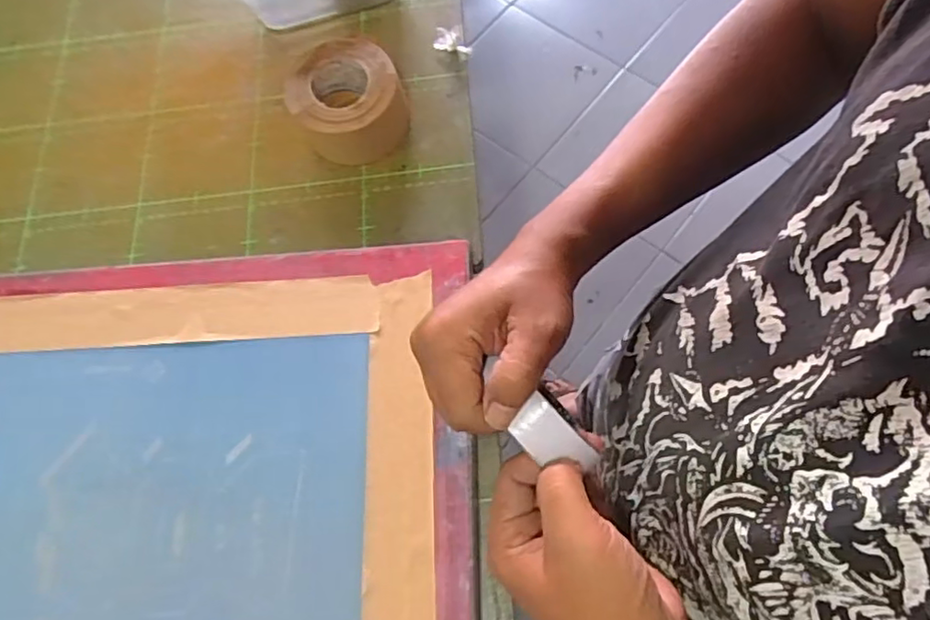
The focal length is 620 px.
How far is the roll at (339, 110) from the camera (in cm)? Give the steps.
Edge pixels: (346, 38), (346, 166)
True span: about 11.2 cm
Apparent span = 166 - 38 = 128 px
Depth = focal length * true span / apparent span = 620 * 11.2 / 128 = 54.2 cm
